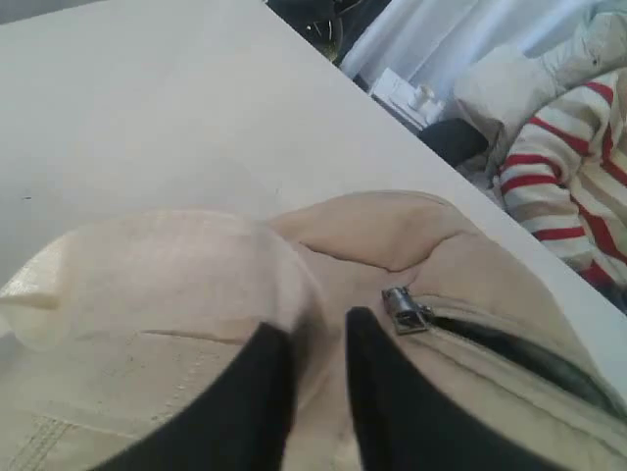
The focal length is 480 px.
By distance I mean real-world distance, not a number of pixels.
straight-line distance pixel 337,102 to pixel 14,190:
39.8 cm
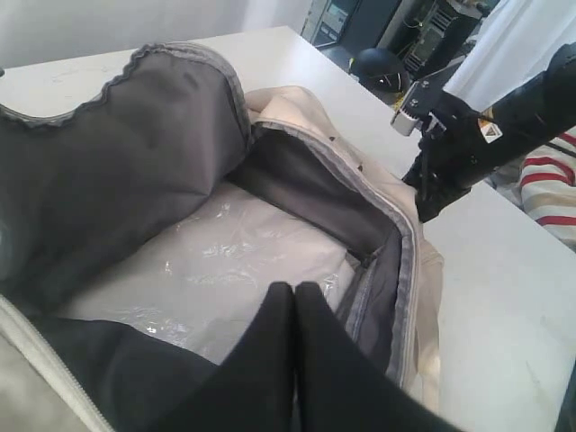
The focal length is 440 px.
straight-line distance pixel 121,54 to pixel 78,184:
39.0 cm
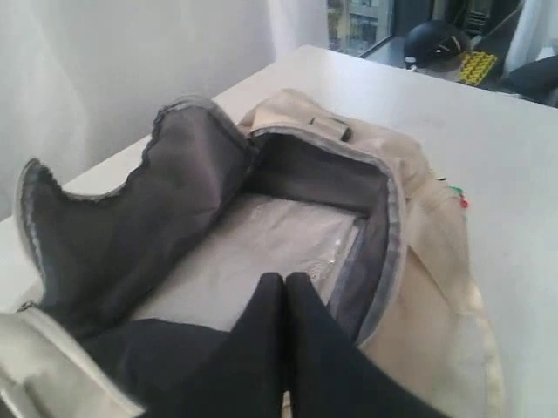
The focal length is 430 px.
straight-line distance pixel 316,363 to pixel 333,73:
89.4 cm
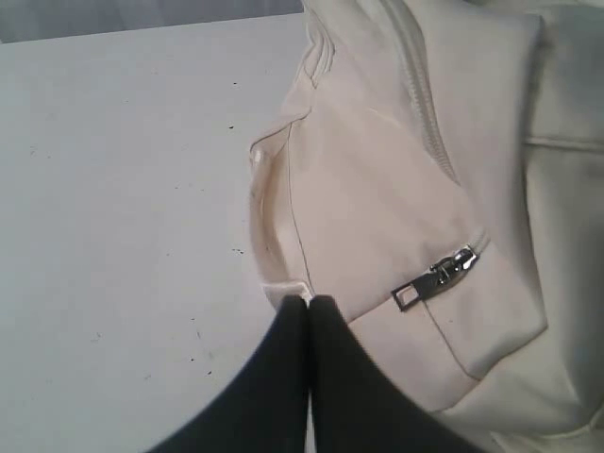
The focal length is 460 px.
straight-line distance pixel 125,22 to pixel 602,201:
69.1 cm
